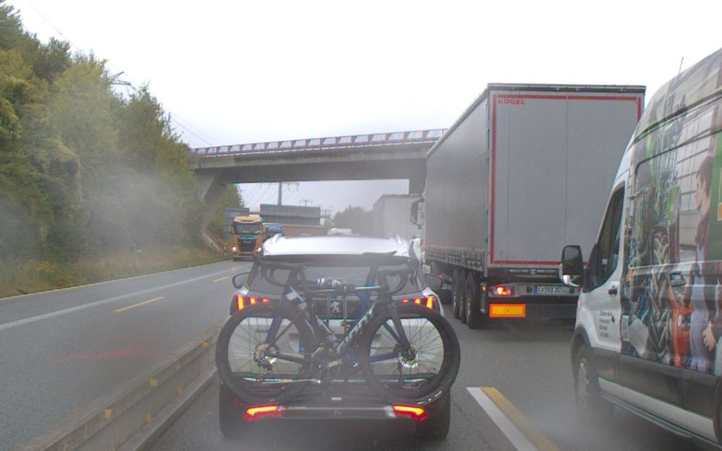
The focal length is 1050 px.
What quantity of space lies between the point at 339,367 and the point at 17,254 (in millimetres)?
34632

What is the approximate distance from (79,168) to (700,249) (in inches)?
1590

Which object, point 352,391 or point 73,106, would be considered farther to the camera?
point 73,106

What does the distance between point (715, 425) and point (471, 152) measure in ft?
35.9

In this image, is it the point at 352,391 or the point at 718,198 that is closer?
the point at 718,198

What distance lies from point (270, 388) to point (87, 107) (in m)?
56.0

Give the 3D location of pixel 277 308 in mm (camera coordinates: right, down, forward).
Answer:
(-553, 527, 6962)

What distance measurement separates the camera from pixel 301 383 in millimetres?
6893

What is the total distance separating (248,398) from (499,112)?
10488 millimetres

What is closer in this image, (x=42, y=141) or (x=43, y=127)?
(x=42, y=141)

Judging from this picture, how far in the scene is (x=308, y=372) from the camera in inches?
275

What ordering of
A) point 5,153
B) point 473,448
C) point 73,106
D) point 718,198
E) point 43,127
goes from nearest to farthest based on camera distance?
point 718,198, point 473,448, point 5,153, point 43,127, point 73,106

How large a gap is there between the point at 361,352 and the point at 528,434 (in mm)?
2200

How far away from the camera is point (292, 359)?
274 inches

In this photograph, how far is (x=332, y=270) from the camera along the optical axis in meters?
7.06

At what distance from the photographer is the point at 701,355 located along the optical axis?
6.25 meters

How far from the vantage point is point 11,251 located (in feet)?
128

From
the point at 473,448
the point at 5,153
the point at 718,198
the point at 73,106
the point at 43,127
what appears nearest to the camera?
the point at 718,198

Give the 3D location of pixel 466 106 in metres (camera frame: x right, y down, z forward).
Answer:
(1.67, -1.80, 16.65)

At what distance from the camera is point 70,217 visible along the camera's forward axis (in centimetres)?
4482

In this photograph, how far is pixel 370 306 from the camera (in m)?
7.18

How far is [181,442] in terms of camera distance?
24.2 feet

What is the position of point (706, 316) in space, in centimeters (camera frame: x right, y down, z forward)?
(207, 52, 624)
